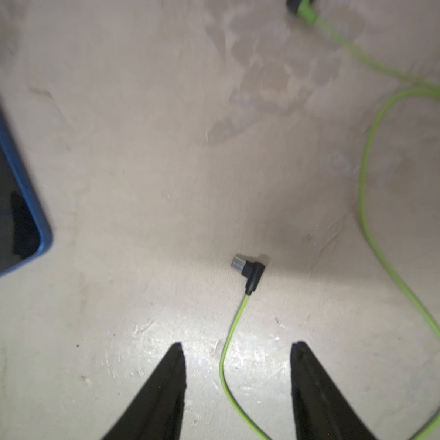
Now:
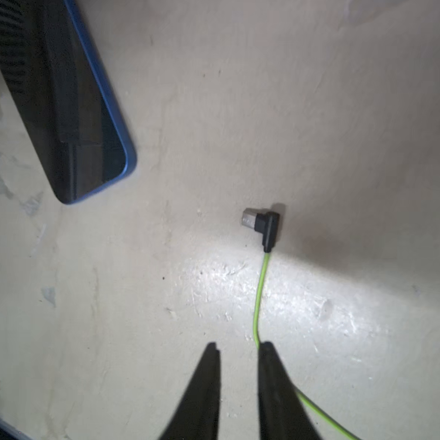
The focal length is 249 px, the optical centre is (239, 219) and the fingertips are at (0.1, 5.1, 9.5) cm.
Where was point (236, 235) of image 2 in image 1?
[143, 296]
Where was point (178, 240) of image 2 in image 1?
[92, 307]
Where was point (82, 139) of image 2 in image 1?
out of view
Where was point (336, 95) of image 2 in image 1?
[207, 188]
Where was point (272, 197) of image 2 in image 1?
[170, 261]
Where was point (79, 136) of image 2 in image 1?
out of view
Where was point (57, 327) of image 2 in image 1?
out of view
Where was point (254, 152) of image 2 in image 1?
[153, 228]
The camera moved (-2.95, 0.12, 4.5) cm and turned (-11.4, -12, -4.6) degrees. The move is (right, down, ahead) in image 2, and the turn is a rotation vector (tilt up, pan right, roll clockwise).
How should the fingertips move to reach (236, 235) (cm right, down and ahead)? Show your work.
Same point in image 1: (143, 296)
Lens distortion: small
Without the rotation = (143, 296) rotated by (11.4, 12, 4.6) degrees = (198, 236)
Shift in x = 198 - 236 = -38 px
Pixels from centre = 198 - 239 = -41 px
Depth = (focal length * move right - pixels from centre * move ahead) / shift = (249 * (-2.95) - (-41) * 4.5) / (-38) = (-734.55 - (-184.5)) / (-38) = -550.05 / (-38) = 14.5 cm
Right of the camera = (x - centre x) * depth / focal length = (236 - 239) * 14.5 / 249 = -0.2 cm
Down from the camera = (y - centre y) * depth / focal length = (235 - 219) * 14.5 / 249 = 0.9 cm
Offset = (right, down, depth) - fingertips = (-0.2, 0.9, 14.5) - (0.1, 5.1, 9.5) = (-0.3, -4.2, 5.0) cm
Between the fingers? no
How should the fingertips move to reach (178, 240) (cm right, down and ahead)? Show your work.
Same point in image 1: (92, 307)
Lens distortion: small
Without the rotation = (92, 307) rotated by (11.4, 12, 4.6) degrees = (156, 240)
Shift in x = 156 - 178 = -22 px
Pixels from centre = 156 - 239 = -83 px
Depth = (focal length * move right - pixels from centre * move ahead) / shift = (249 * (-2.95) - (-83) * 4.5) / (-22) = (-734.55 - (-373.5)) / (-22) = -361.05 / (-22) = 16.4 cm
Right of the camera = (x - centre x) * depth / focal length = (178 - 239) * 16.4 / 249 = -4.0 cm
Down from the camera = (y - centre y) * depth / focal length = (240 - 219) * 16.4 / 249 = 1.4 cm
Offset = (right, down, depth) - fingertips = (-4.0, 1.4, 16.4) - (0.1, 5.1, 9.5) = (-4.1, -3.7, 6.9) cm
Between the fingers? no
